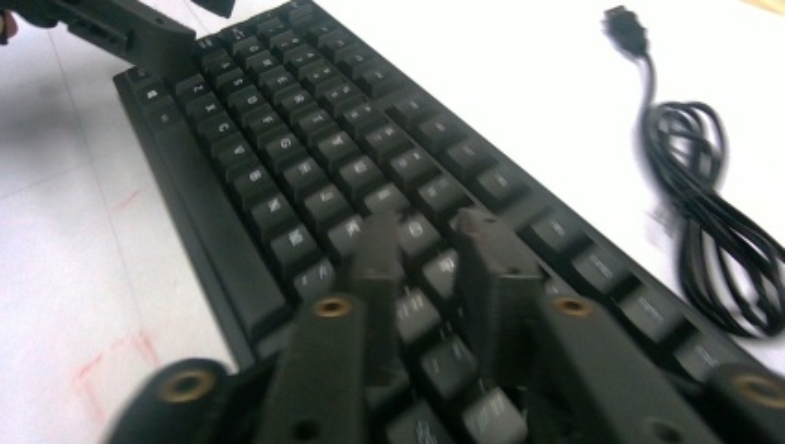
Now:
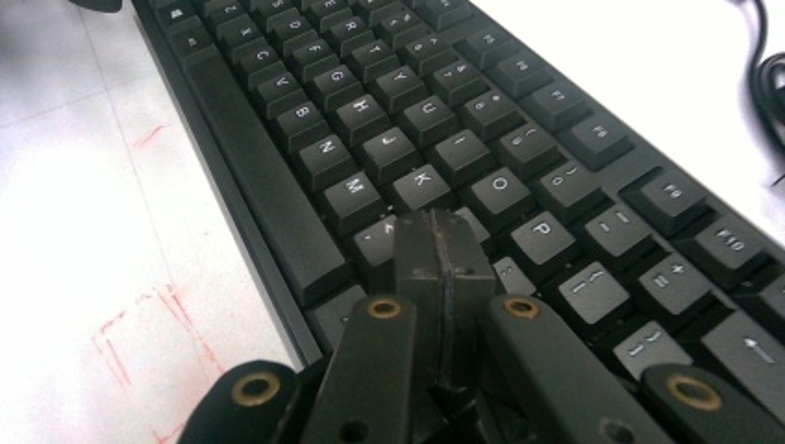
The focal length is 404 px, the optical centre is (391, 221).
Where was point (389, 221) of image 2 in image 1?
[324, 264]
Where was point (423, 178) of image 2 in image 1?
[353, 229]
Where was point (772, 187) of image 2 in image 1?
[656, 215]
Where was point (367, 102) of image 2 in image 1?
[309, 165]
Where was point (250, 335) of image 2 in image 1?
hidden
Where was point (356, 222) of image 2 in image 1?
[296, 268]
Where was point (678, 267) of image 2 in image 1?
[558, 291]
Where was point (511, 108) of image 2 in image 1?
[429, 163]
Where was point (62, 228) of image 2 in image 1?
[48, 285]
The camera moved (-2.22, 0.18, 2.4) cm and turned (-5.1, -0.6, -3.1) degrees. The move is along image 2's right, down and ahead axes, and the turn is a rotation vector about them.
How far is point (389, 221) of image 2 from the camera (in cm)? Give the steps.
In image 1: (324, 264)
Lens distortion: small
Without the rotation = (324, 264) rotated by (5.1, 0.6, 3.1) degrees = (327, 224)
Shift in x = 327 - 389 = -62 px
Pixels from centre = 327 - 391 = -64 px
Depth = (focal length * move right - pixels from centre * move ahead) / shift = (404 * (-2.22) - (-64) * 2.4) / (-62) = (-896.88 - (-153.6)) / (-62) = -743.28 / (-62) = 12.0 cm
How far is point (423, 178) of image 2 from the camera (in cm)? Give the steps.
In image 1: (353, 229)
Lens distortion: small
Without the rotation = (353, 229) rotated by (5.1, 0.6, 3.1) degrees = (358, 191)
Shift in x = 358 - 423 = -65 px
Pixels from centre = 358 - 391 = -33 px
Depth = (focal length * move right - pixels from centre * move ahead) / shift = (404 * (-2.22) - (-33) * 2.4) / (-65) = (-896.88 - (-79.2)) / (-65) = -817.68 / (-65) = 12.6 cm
